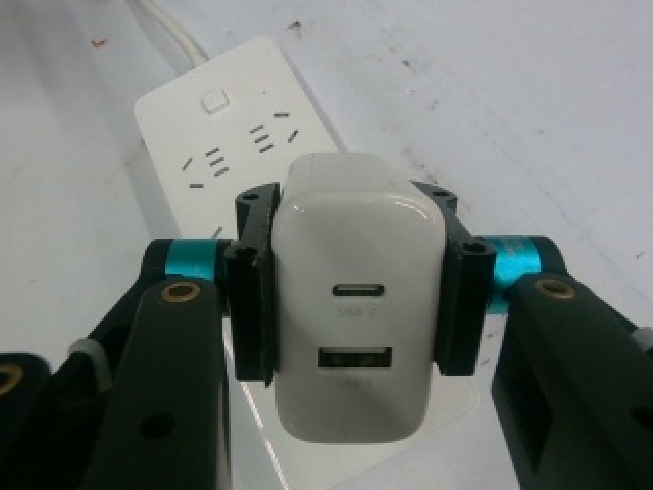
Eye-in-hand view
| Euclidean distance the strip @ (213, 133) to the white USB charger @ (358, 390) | 6.7 inches |
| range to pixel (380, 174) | 3.7 inches |
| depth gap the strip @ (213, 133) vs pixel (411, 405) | 5.1 inches |
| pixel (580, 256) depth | 8.4 inches |
